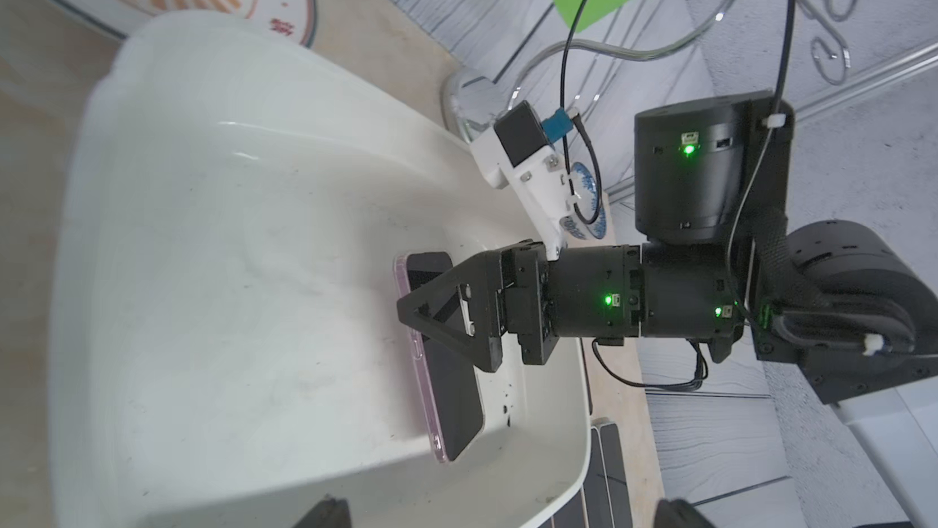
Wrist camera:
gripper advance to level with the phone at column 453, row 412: 15.7 cm
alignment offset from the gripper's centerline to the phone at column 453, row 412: left by 2.8 cm, down by 11.8 cm
